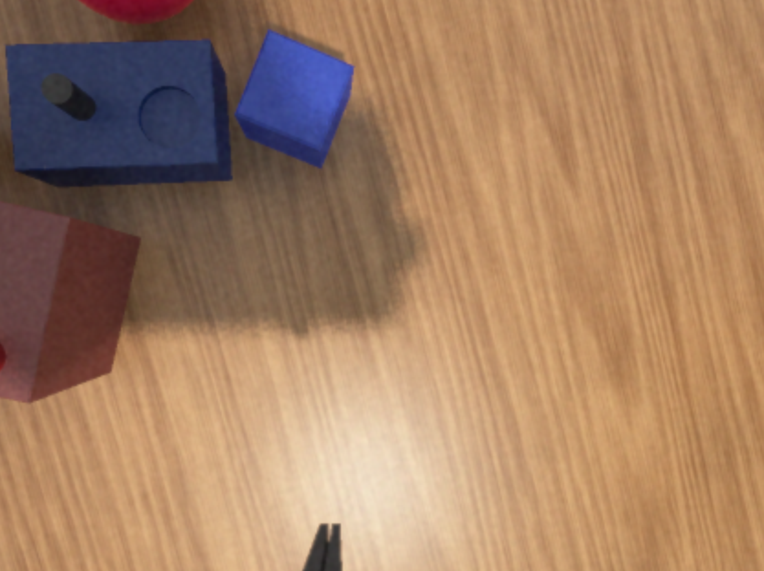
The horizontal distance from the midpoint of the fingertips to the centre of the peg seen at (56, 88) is 16cm.
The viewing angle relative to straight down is 6°.
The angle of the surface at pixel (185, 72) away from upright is 90°.
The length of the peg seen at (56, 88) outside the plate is 2cm.
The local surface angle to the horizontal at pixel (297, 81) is 0°.
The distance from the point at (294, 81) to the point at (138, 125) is 6cm.
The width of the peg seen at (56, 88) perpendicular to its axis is 1cm.
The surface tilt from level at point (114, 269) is 90°.
